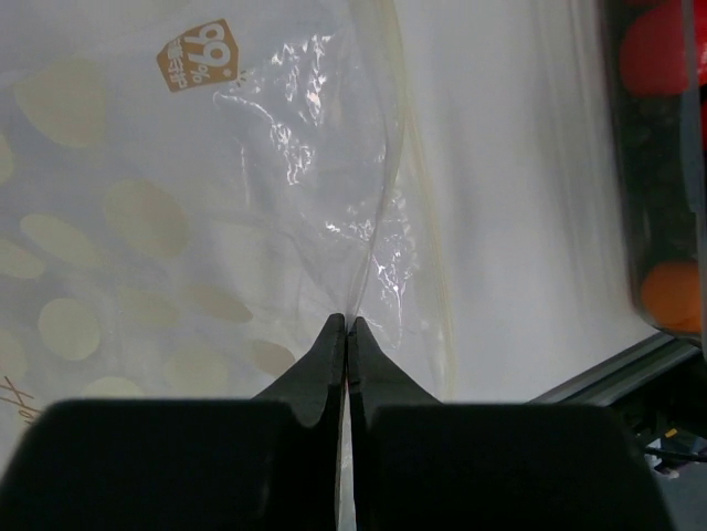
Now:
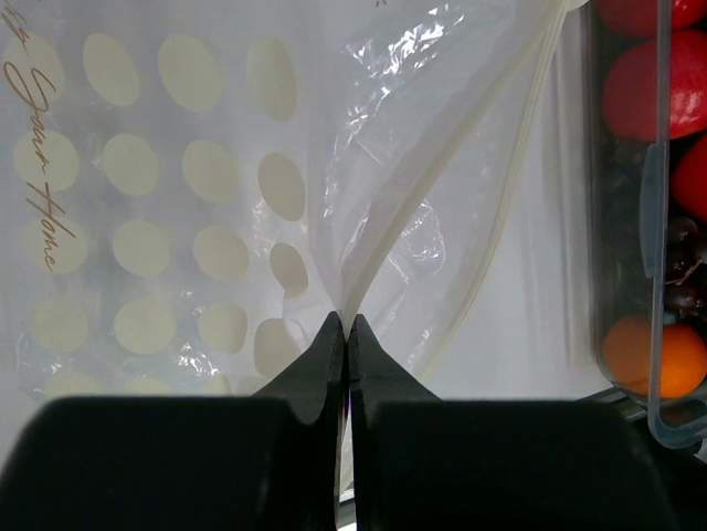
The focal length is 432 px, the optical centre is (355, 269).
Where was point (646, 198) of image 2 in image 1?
[683, 141]
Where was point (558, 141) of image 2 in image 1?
[583, 107]
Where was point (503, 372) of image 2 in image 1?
[557, 328]
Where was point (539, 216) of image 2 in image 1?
[574, 177]
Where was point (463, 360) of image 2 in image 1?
[522, 319]
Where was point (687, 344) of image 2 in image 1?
out of view
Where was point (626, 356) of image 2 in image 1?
[671, 297]
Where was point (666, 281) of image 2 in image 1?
[706, 217]
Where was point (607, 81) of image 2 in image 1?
[623, 47]
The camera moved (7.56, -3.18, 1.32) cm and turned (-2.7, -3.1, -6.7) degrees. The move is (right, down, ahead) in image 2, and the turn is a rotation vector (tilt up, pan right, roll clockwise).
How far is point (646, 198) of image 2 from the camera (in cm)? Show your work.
Same point in image 1: (683, 141)
Lens distortion: small
Corrected for the turn = (683, 141) rotated by (2.7, 3.1, 6.7) degrees = (741, 155)
Disparity in x = 741 − 646 = 95 px
Pixels from centre = 741 − 355 = 386 px
Depth = (focal length × move right − pixels from centre × move ahead) / disparity = (432 × 7.56 − 386 × 1.32) / 95 = (3265.92 − 509.52) / 95 = 2756.4 / 95 = 29.0 cm
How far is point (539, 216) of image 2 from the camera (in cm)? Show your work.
Same point in image 1: (574, 177)
Lens distortion: small
Corrected for the turn = (574, 177) rotated by (2.7, 3.1, 6.7) degrees = (618, 181)
Disparity in x = 618 − 539 = 79 px
Pixels from centre = 618 − 355 = 263 px
Depth = (focal length × move right − pixels from centre × move ahead) / disparity = (432 × 7.56 − 263 × 1.32) / 79 = (3265.92 − 347.16) / 79 = 2918.76 / 79 = 36.9 cm
